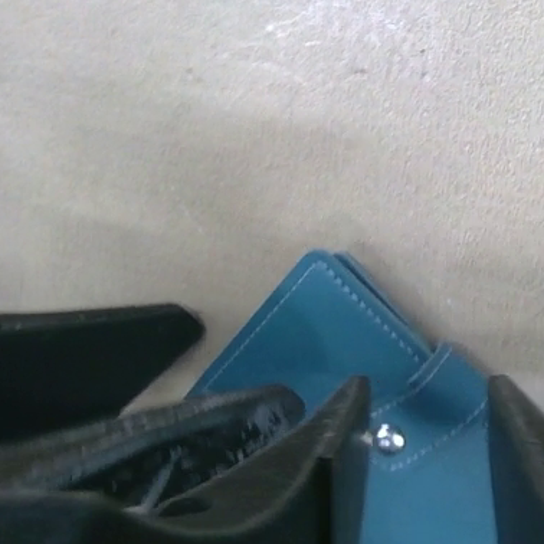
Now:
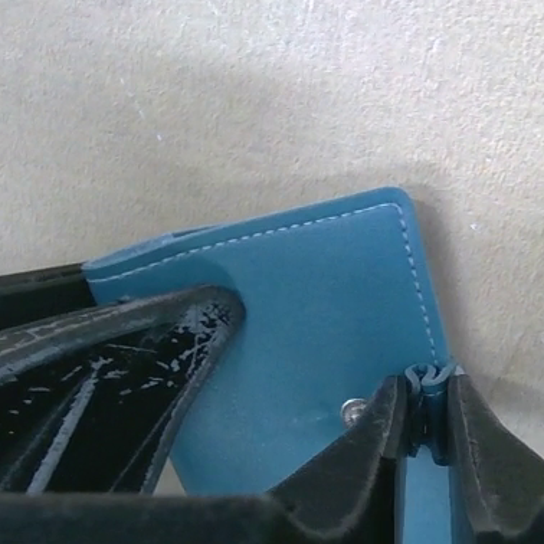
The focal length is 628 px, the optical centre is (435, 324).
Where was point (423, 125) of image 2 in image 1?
[405, 221]
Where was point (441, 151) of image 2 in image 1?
[420, 241]
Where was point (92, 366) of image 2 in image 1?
moved
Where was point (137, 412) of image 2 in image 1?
moved
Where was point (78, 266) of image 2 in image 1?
moved
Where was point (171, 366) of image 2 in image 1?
moved
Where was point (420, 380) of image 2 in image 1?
moved
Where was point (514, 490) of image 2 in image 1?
on the gripper
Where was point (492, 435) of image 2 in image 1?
on the gripper
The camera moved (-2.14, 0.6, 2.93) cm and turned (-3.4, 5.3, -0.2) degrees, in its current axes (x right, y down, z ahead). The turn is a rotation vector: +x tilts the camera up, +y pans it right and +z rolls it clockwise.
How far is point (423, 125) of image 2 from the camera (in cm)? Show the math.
Same point in image 1: (405, 221)
Lens distortion: small
With the camera's turn undone = (405, 221) rotated by (3.4, -5.3, 0.2) degrees = (346, 181)
Disparity in x = 346 - 423 = -77 px
Pixels from centre = 346 - 435 = -89 px
Depth = (focal length · move right - pixels from centre · move ahead) / disparity = (628 · (-2.14) - (-89) · 2.93) / (-77) = (-1343.92 - (-260.77)) / (-77) = -1083.15 / (-77) = 14.1 cm
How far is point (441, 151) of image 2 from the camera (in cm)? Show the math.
Same point in image 1: (420, 241)
Lens distortion: small
With the camera's turn undone = (420, 241) rotated by (3.4, -5.3, 0.2) degrees = (361, 202)
Disparity in x = 361 - 441 = -80 px
Pixels from centre = 361 - 435 = -74 px
Depth = (focal length · move right - pixels from centre · move ahead) / disparity = (628 · (-2.14) - (-74) · 2.93) / (-80) = (-1343.92 - (-216.82)) / (-80) = -1127.1 / (-80) = 14.1 cm
